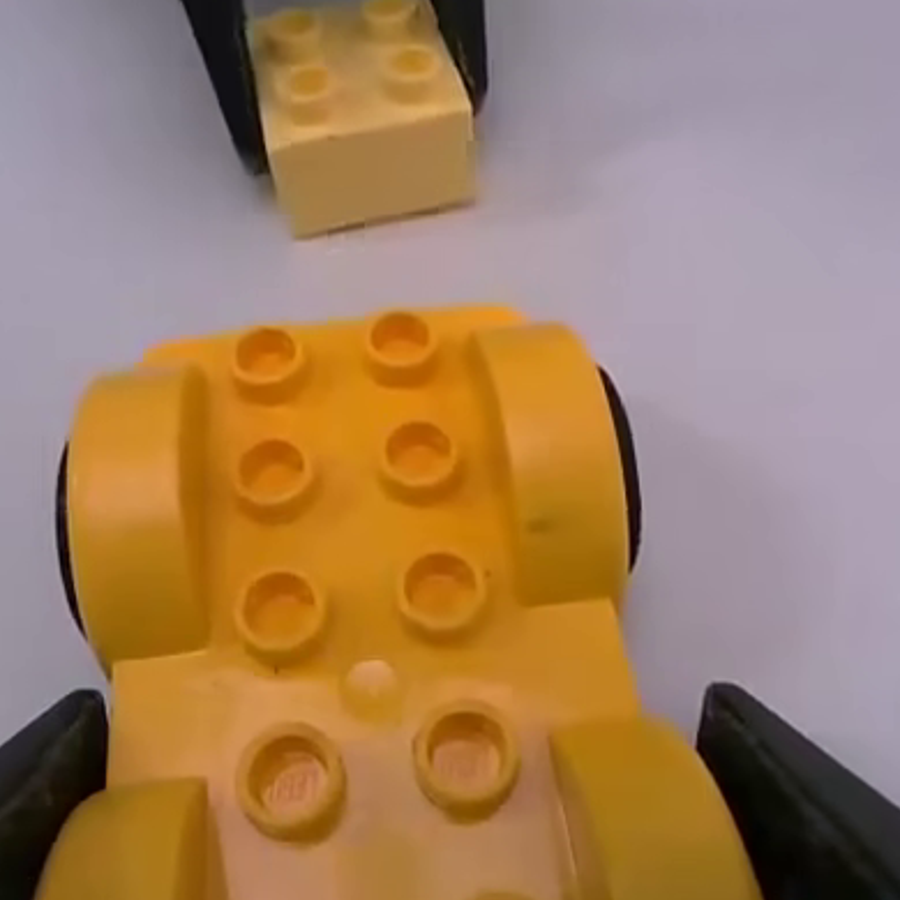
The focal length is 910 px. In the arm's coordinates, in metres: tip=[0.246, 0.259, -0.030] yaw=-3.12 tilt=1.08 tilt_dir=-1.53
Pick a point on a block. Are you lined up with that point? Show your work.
Block: at (363, 100)
Where the gripper would land if lowered straight down: (411, 741)
Offset right in the image ≈ -0.006 m
Offset up in the image ≈ 0.094 m
Image right, in the arm's axes = (cos(yaw), sin(yaw)) = (cos(-3.12), sin(-3.12)) = (-1.000, -0.022)
Image up, in the arm's axes = (-sin(yaw), cos(yaw)) = (0.022, -1.000)
Move = offset right × image right + offset up × image up = -0.006 × (-1.000, -0.022) + 0.094 × (0.022, -1.000) = (0.008, -0.094) m
New position = tip + move = (0.246, 0.259) + (0.008, -0.094) = (0.254, 0.165) m
Distance to move = √(0.008² + (-0.094)²) = 0.094 m
Lined up (within 0.02 m)? 0.094 ≥ 0.02, so no
